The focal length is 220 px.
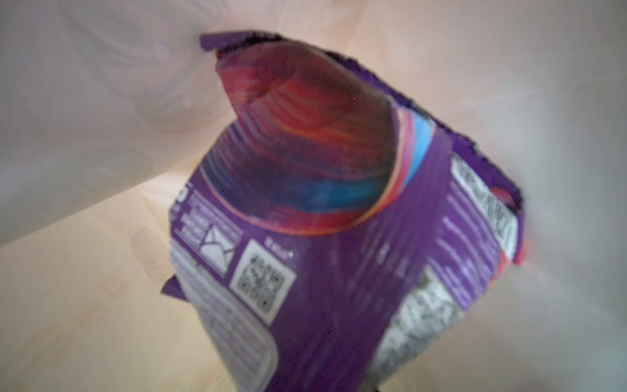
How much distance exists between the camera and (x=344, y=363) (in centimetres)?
4.8

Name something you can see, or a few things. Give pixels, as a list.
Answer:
- purple packet (338, 220)

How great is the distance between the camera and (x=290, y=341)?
45 mm

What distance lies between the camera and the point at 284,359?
5.2 cm
